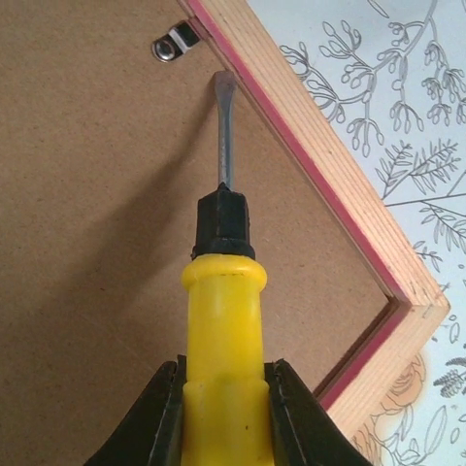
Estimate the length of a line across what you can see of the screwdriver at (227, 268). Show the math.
Actual span ≈ 1.7 cm
Opposite edges: (184, 268), (263, 268)
Span in the image = 263 - 184 = 79 px
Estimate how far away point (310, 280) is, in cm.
14.7
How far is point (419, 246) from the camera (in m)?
0.173
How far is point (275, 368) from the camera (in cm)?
8.2
